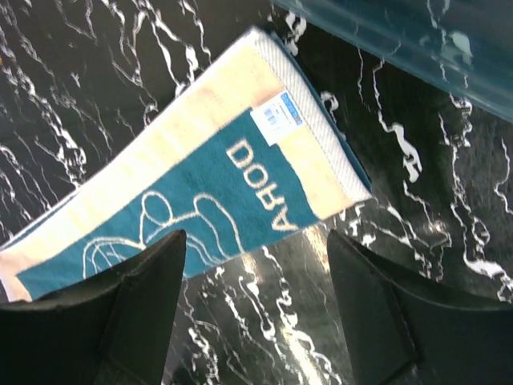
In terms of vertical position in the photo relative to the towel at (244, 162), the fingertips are further down.
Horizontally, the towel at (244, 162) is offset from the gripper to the left.
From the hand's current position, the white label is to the right.
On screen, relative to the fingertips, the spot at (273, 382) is lower.
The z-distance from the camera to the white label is 10.9 in.
